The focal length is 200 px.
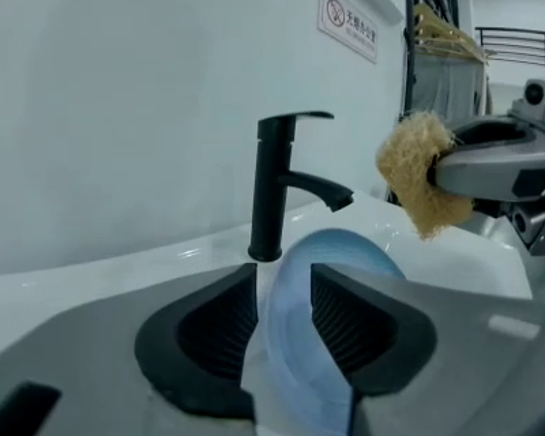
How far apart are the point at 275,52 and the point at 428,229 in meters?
0.329

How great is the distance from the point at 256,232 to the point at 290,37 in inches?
12.84

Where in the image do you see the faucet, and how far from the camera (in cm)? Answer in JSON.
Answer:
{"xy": [277, 183], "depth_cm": 22.7}

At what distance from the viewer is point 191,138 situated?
258mm

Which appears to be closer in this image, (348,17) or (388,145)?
(388,145)

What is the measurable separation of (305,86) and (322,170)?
0.605 feet

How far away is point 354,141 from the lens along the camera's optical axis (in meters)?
0.463

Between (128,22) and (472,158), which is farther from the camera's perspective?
(128,22)

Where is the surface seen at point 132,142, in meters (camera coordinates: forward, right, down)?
(0.218, -0.175, -0.084)

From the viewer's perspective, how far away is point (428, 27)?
0.452 m

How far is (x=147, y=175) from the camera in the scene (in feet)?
0.812

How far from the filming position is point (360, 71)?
0.393 metres

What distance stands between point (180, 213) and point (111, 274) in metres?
0.124

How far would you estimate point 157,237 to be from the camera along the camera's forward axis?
29.0cm

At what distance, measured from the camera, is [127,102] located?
19.1 centimetres

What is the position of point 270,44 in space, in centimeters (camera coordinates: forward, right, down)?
(25.2, -0.7, -27.2)

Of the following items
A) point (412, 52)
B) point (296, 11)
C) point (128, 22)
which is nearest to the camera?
point (128, 22)

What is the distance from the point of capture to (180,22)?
6.75 inches
